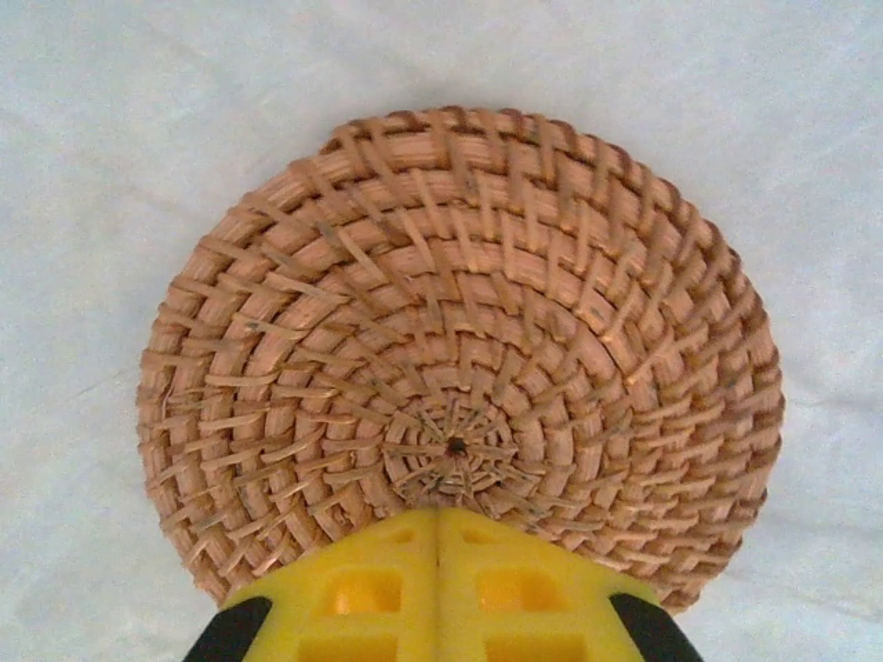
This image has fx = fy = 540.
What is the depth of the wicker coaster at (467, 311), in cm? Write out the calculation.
Actual size: about 9.9 cm
Edge pixels: (146, 349), (776, 364)
Size in pixels = sqrt((776 - 146)^2 + (364 - 349)^2) = 630 px
Depth = focal length * actual size / size in pixels = 540 * 9.9 / 630 = 8.5 cm
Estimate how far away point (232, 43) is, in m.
0.076
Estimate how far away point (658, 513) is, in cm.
9.1
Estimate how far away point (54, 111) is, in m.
0.078
